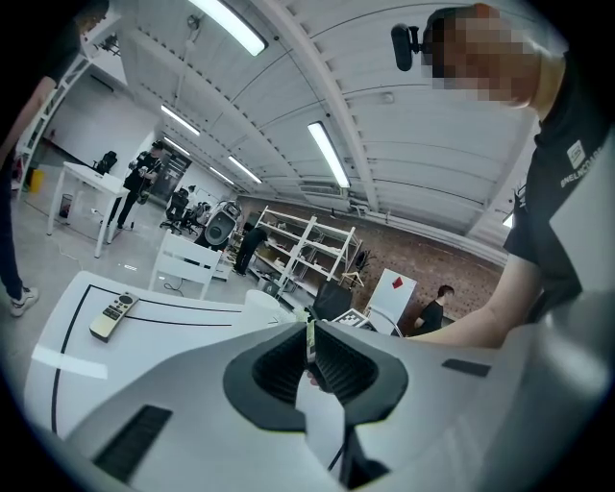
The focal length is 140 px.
**Which of these is closer to the viewer: pixel x=218, y=323 or pixel x=239, y=144?**
pixel x=218, y=323

**Range to pixel x=358, y=222?**
~3.29 metres

**If I'm looking through this camera, how far away is pixel x=277, y=158?**
~3.01 metres

